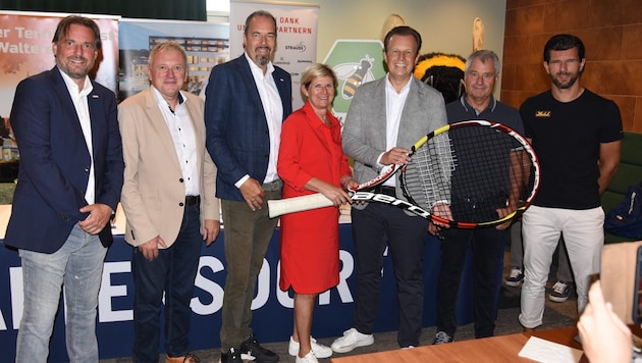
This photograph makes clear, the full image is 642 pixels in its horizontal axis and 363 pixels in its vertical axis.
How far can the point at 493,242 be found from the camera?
119 inches

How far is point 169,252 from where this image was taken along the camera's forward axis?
2662 millimetres

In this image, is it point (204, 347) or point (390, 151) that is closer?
point (390, 151)

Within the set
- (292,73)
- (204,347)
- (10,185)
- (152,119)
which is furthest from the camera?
(292,73)

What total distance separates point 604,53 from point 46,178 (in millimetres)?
5497

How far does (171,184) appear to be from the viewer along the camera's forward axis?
254 cm

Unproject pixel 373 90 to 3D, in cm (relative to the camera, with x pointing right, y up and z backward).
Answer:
(27, 48, -285)

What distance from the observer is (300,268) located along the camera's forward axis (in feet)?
8.92

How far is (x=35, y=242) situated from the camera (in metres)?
2.16

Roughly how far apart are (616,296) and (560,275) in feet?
11.7

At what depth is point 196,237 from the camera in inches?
107

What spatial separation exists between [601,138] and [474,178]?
2.26 ft

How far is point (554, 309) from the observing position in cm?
401

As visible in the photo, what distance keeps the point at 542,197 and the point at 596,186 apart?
0.93 feet

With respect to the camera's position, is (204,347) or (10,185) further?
(10,185)

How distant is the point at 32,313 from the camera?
223cm

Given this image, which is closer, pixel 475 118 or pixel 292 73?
pixel 475 118

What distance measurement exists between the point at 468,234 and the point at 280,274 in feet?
3.49

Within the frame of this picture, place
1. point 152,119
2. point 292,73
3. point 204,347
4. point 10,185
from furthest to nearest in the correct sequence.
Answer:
point 292,73, point 10,185, point 204,347, point 152,119

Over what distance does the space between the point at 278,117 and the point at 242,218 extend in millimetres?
550

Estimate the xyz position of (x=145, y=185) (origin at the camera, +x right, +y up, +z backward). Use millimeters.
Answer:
(-813, -16, -2523)

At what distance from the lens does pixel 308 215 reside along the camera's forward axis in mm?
2688

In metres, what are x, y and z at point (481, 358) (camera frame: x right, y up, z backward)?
(0.47, -0.52, -1.59)
